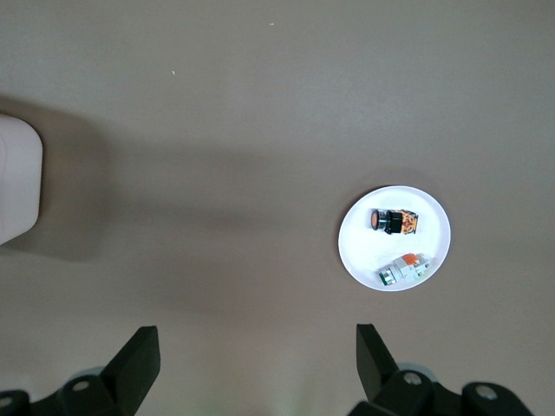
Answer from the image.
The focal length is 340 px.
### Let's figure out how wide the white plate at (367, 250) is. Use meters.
It's about 0.182m across.

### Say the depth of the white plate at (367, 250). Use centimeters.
57.3cm.

